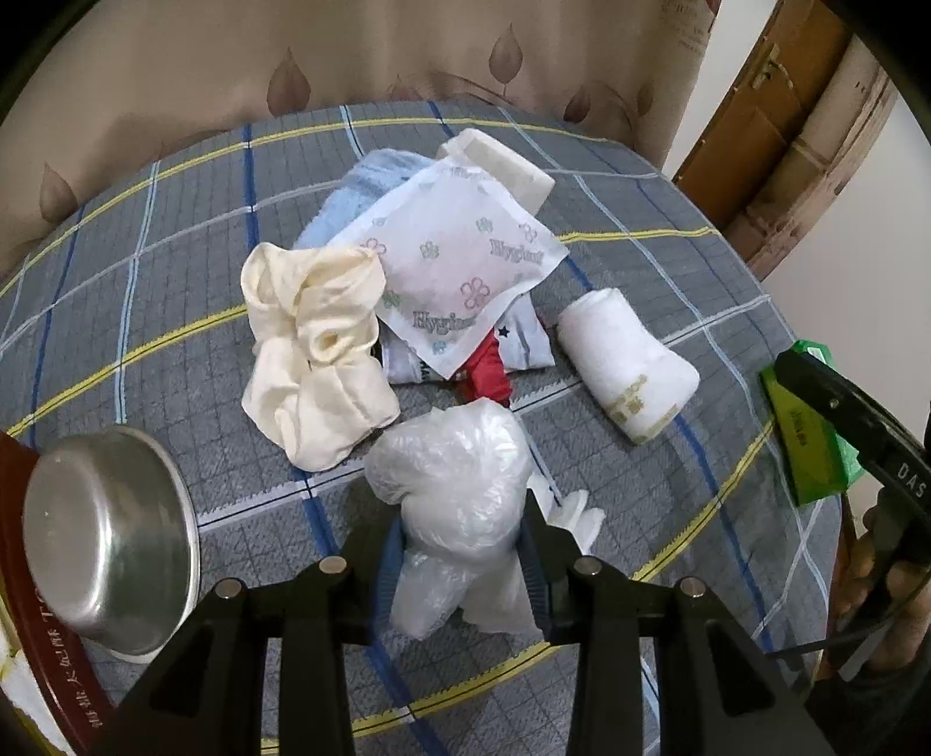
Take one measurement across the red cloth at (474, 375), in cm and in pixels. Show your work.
Actual span ≈ 2.3 cm
Opposite edges: (457, 381), (504, 367)
Span in pixels = sqrt((504 - 457)^2 + (381 - 367)^2) = 49 px
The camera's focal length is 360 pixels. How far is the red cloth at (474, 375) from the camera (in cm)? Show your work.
Depth = focal length * actual span / span in pixels = 360 * 2.3 / 49 = 16.9 cm
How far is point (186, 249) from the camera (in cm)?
18.2
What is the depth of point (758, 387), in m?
0.234
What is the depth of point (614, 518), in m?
0.160
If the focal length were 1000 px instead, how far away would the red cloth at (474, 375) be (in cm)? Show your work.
Depth = focal length * actual span / span in pixels = 1000 * 2.3 / 49 = 46.9 cm
